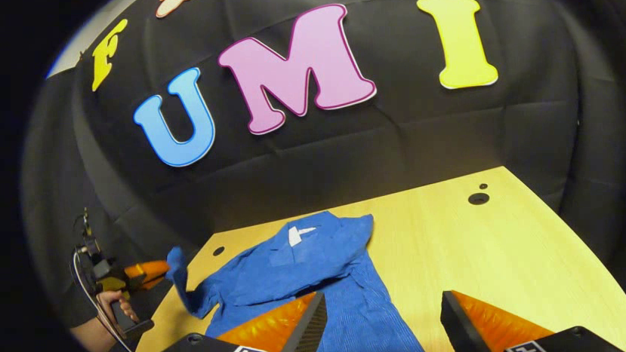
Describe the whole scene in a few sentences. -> A blue garment lies on a light wooden table, with a gripper's orange-padded jaws in the foreground. At the left, a hand holds another gripper device near one end of the cloth. Behind the table hangs a black curtain decorated with large colorful letters, including a blue U, a pink M and a yellow I.
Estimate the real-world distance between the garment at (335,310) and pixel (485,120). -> 60.7 cm.
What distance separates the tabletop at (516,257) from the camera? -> 27.0 cm.
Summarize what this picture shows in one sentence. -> A wide-angle gripper camera view shows a blue garment on a wooden table, with a second hand-held gripper at the left and colorful letters on a black backdrop.
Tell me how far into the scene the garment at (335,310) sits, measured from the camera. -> 34.3 cm.
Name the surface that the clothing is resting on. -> It is resting on a light yellow-tan wooden table.
